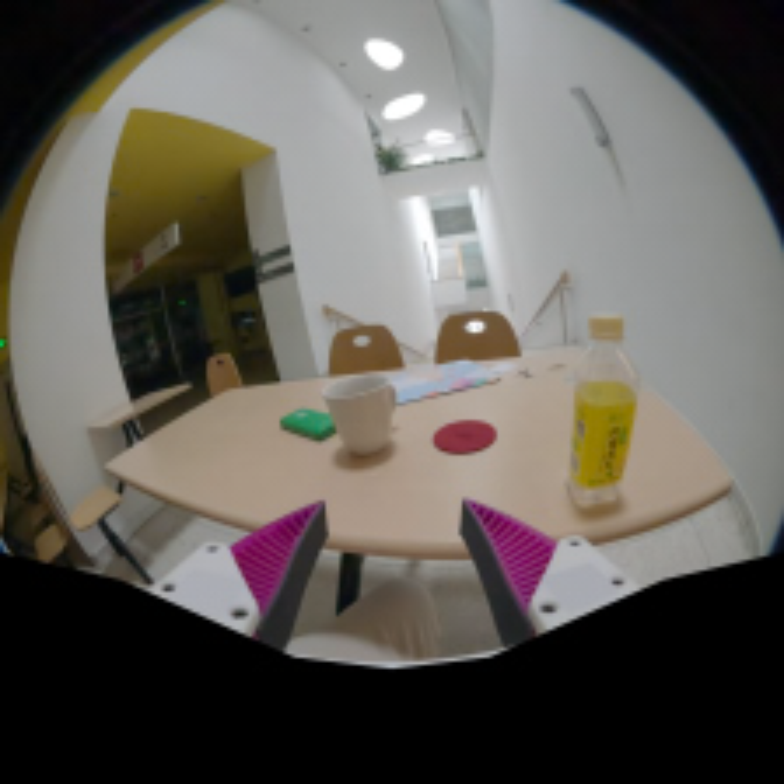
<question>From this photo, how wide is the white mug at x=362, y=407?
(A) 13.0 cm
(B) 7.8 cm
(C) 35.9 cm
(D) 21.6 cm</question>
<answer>(B)</answer>
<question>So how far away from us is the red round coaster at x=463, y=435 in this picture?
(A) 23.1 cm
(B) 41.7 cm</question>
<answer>(B)</answer>
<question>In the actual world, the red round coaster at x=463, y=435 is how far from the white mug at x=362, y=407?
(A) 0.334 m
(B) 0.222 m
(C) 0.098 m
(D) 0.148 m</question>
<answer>(D)</answer>
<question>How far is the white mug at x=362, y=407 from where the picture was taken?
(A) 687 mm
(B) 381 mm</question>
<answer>(B)</answer>
